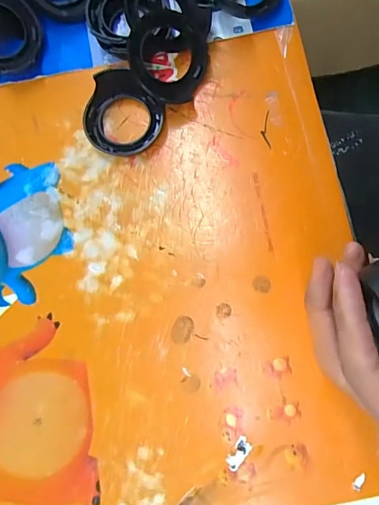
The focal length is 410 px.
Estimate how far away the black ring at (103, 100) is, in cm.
33.1
